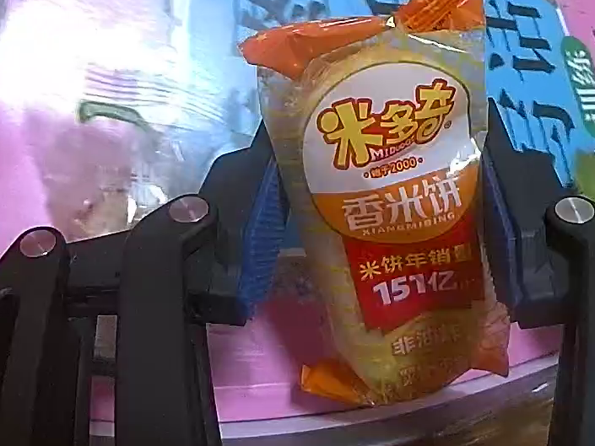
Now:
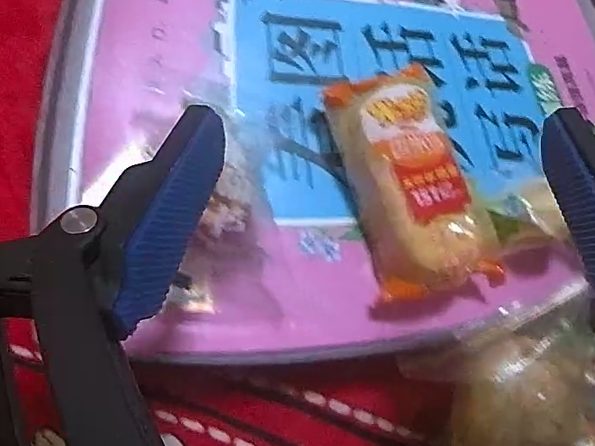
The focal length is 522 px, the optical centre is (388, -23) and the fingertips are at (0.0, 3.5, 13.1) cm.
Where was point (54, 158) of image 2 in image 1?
out of view
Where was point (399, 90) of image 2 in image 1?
[404, 69]
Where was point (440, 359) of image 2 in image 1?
out of view
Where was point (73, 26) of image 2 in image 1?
out of view
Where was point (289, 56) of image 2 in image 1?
[262, 20]
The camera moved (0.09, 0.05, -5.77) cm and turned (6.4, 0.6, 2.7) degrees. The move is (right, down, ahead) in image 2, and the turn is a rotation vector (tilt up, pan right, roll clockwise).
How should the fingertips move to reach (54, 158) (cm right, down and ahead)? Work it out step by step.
Same point in image 1: out of view, so can't triangulate
Depth by eye ≈ 13.4 cm
Right of the camera ≈ -10.6 cm
Down from the camera ≈ 5.8 cm
From the fingertips = (right, down, depth) − fingertips = (-10.6, 5.8, 13.4) − (0.0, 3.5, 13.1) = (-10.6, 2.3, 0.3) cm
Between the fingers? no
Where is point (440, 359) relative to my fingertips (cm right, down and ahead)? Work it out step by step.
Same point in image 1: out of view, so can't triangulate
Depth by eye ≈ 12.7 cm
Right of the camera ≈ 1.6 cm
Down from the camera ≈ 11.6 cm
From the fingertips = (right, down, depth) − fingertips = (1.6, 11.6, 12.7) − (0.0, 3.5, 13.1) = (1.6, 8.1, -0.4) cm
Between the fingers? no
